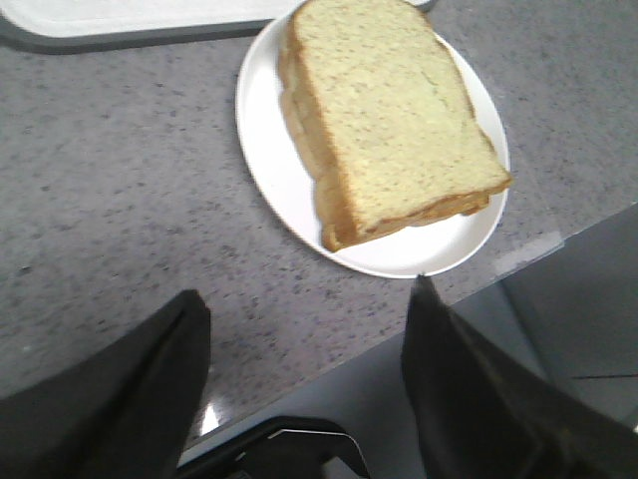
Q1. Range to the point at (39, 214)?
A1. Around 8.7 inches.

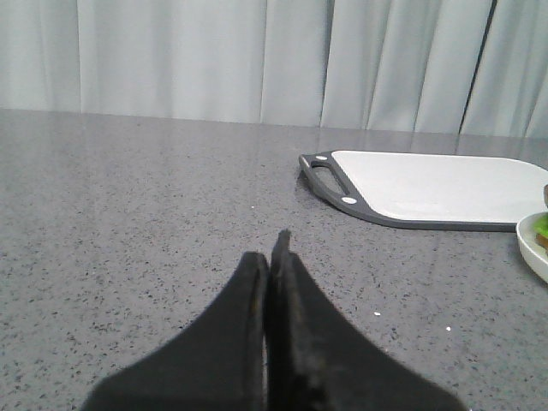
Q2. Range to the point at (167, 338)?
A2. Around 9.3 inches.

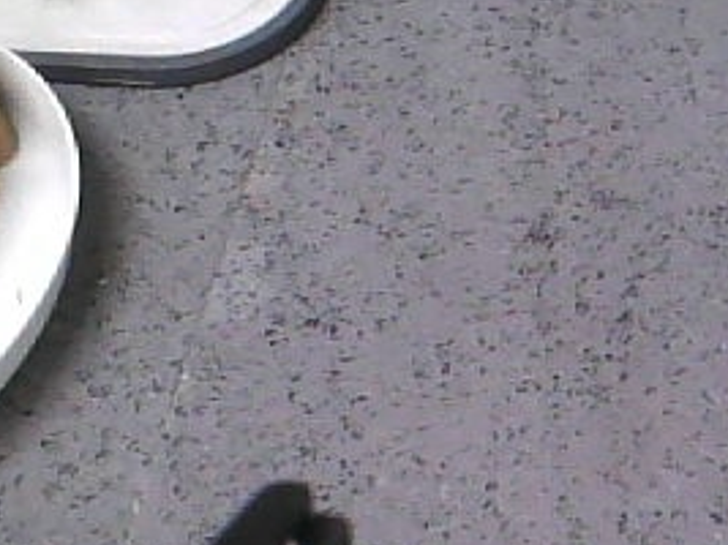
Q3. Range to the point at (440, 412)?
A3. Around 12.9 inches.

